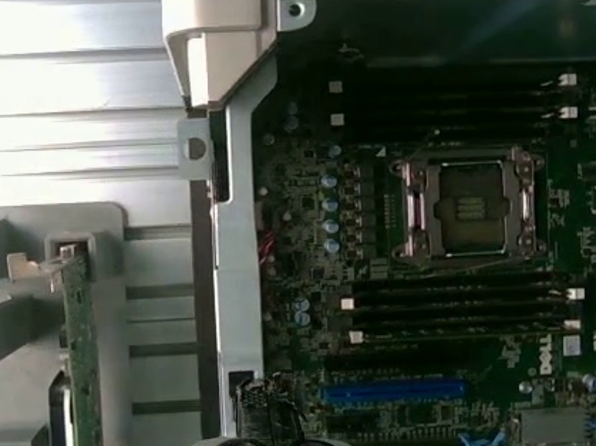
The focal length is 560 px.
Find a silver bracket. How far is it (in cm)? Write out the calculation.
Location: (195, 149)
Edges: (195, 118), (195, 179)
Span in pixels = 179 - 118 = 61 px
True span ≈ 2.4 cm
Depth = focal length * true span / span in pixels = 560 * 2.4 / 61 = 22.0 cm
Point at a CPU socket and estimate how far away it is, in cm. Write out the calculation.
Location: (471, 196)
Edges: (406, 207), (534, 204)
Span in pixels = sqrt((534 - 406)^2 + (207 - 204)^2) = 128 px
True span ≈ 8.5 cm
Depth = focal length * true span / span in pixels = 560 * 8.5 / 128 = 37.2 cm
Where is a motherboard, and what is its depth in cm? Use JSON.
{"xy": [467, 232], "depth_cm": 36.1}
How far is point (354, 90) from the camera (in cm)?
35.2
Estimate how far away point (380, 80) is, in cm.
35.5
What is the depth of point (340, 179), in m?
0.36
